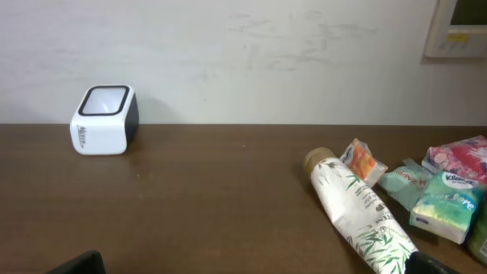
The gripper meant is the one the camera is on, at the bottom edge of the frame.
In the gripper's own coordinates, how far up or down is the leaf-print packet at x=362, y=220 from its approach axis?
down 12.5 centimetres
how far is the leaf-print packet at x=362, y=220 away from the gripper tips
26.3 centimetres
